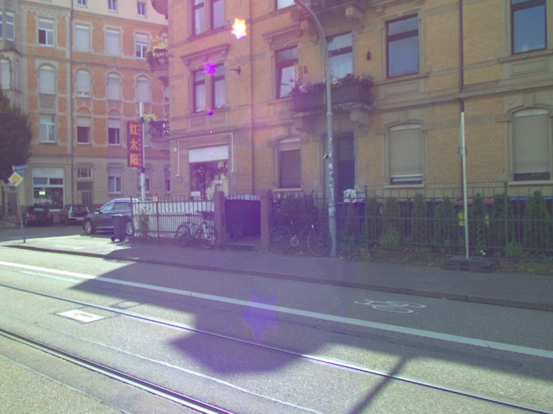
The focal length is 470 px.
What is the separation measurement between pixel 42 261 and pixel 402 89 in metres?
12.7

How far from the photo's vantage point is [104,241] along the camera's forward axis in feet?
54.9

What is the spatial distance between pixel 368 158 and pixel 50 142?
27884mm

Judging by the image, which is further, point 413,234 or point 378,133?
point 378,133

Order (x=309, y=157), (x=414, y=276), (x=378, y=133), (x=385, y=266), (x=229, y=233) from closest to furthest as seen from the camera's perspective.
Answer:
(x=414, y=276) < (x=385, y=266) < (x=229, y=233) < (x=378, y=133) < (x=309, y=157)

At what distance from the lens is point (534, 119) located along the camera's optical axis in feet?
48.7

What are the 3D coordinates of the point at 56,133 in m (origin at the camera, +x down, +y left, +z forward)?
(-5.67, 17.47, 35.34)

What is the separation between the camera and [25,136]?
29307 millimetres

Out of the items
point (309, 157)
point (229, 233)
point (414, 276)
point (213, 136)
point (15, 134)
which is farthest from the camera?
point (15, 134)

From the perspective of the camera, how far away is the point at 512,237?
10031 millimetres

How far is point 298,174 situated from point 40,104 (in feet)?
84.0

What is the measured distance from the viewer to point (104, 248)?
14372mm

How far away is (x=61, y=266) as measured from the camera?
10710mm

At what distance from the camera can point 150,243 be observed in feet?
49.8

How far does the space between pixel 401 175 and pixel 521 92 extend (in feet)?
13.8

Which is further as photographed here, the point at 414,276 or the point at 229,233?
the point at 229,233

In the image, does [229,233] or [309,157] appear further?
[309,157]

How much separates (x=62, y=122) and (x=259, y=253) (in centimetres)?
2972

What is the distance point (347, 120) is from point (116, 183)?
26604 millimetres

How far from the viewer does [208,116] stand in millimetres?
21375

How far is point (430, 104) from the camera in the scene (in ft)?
53.4

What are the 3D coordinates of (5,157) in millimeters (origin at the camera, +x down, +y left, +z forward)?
(-3030, 17123, 27674)

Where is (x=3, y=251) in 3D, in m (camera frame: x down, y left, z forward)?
(1.44, 8.98, 14.48)
